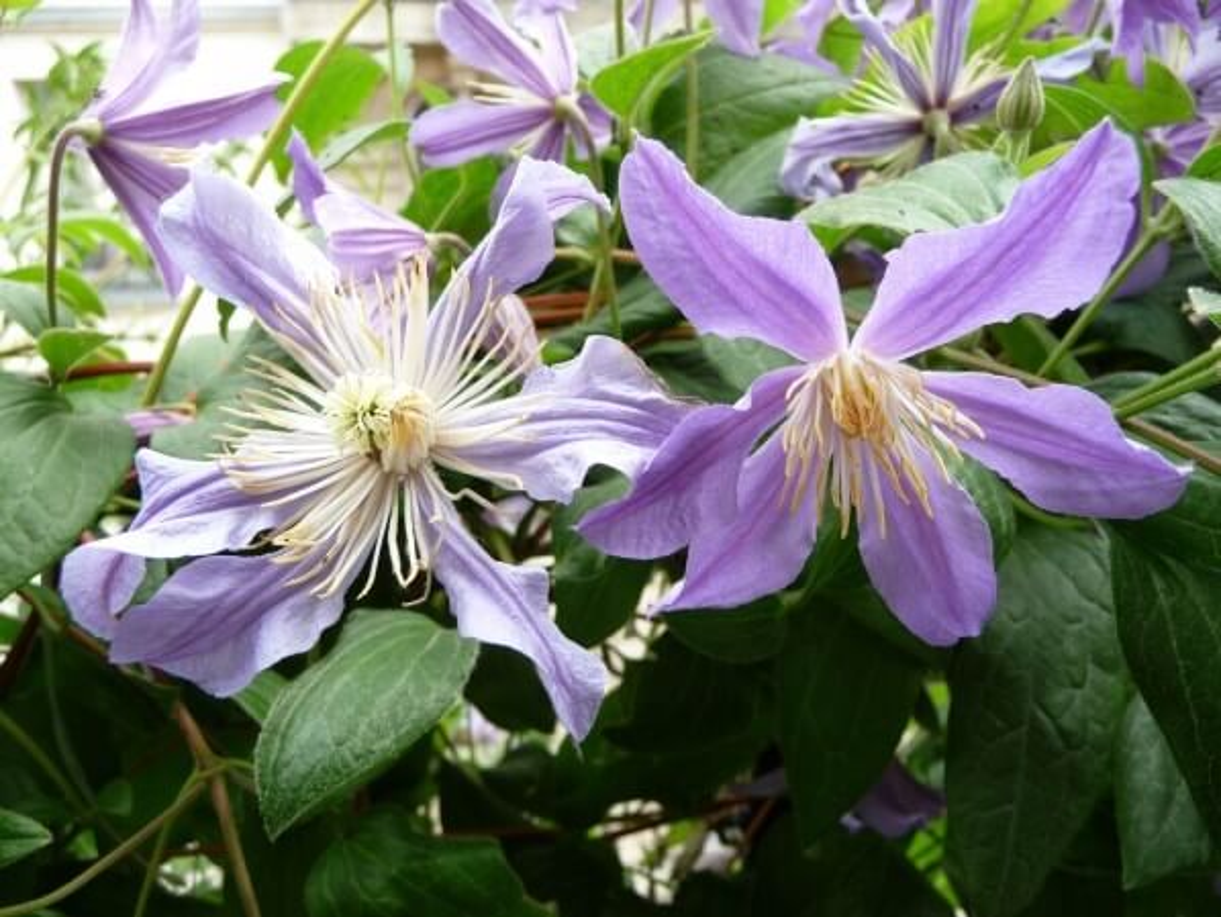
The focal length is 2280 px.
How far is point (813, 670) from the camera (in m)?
0.408
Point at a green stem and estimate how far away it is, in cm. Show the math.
Location: (54, 207)
Endpoints: (47, 323), (74, 121)
Size in the image = √((74 - 47)² + (323 - 121)²) = 204 px
Real size ≈ 3.7 cm
Depth = focal length · real size / size in the image = 2280 · 3.7 / 204 = 41.4 cm
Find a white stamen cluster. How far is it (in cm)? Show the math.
Location: (372, 423)
Endpoints: (295, 578), (462, 288)
Size in the image = √((462 - 295)² + (578 - 288)²) = 335 px
Real size ≈ 5.3 cm
Depth = focal length · real size / size in the image = 2280 · 5.3 / 335 = 36.1 cm
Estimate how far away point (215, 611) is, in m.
0.353
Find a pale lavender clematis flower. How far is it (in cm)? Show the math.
Location: (364, 454)
Endpoints: (82, 619), (603, 338)
Size in the image = √((603 - 82)² + (619 - 338)²) = 592 px
Real size ≈ 9.3 cm
Depth = focal length · real size / size in the image = 2280 · 9.3 / 592 = 35.8 cm
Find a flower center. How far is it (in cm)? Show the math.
Location: (866, 436)
Endpoints: (783, 440), (979, 429)
Size in the image = √((979 - 783)² + (440 - 429)²) = 196 px
Real size ≈ 2.9 cm
Depth = focal length · real size / size in the image = 2280 · 2.9 / 196 = 33.7 cm
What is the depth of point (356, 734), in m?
0.339
